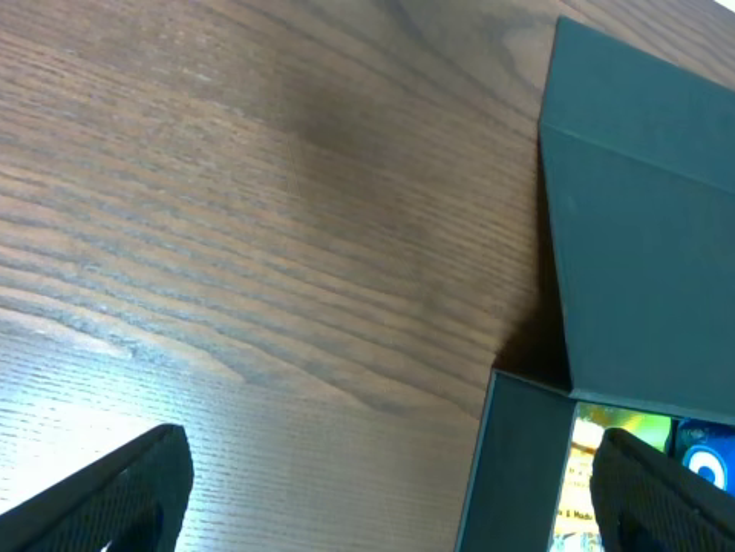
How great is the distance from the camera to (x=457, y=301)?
0.313 metres

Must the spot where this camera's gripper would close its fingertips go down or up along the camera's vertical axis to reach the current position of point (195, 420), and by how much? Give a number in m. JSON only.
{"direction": "down", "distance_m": 0.045}

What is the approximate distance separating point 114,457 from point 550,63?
0.344m

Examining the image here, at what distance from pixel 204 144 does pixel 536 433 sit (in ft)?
0.785

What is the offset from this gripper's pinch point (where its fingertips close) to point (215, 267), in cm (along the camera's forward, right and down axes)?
(18.0, -8.6, -3.8)

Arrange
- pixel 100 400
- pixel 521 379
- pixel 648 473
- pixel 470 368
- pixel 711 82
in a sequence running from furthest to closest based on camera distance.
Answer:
pixel 711 82
pixel 470 368
pixel 521 379
pixel 100 400
pixel 648 473

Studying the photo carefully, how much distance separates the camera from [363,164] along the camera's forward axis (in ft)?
0.971

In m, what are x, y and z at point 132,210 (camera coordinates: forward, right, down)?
(0.264, -0.122, -0.034)

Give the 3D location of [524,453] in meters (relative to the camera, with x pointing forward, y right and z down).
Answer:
(0.274, 0.088, 0.099)

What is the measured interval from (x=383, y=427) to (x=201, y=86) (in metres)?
0.220

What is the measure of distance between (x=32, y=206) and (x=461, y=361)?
0.251m

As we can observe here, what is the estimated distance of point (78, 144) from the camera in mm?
257

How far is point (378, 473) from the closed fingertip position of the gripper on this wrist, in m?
0.224

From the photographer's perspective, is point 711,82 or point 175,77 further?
point 711,82

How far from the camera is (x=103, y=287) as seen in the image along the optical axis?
261 millimetres

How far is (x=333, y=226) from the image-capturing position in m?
0.292

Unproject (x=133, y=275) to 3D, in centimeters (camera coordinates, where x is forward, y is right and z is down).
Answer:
(26.5, -12.2, 0.0)

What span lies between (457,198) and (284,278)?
118 millimetres

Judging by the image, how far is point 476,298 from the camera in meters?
0.317

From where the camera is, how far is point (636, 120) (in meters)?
0.347

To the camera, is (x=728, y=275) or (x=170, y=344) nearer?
(x=170, y=344)

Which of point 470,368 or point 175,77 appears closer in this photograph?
point 175,77

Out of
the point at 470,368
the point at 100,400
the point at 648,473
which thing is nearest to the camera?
the point at 648,473

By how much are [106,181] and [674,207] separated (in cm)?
35.5

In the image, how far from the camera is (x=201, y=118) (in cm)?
27.2

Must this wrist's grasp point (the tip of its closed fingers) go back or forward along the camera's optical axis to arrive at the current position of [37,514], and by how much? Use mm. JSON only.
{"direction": "back", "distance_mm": 33}

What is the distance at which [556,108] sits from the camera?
12.97 inches
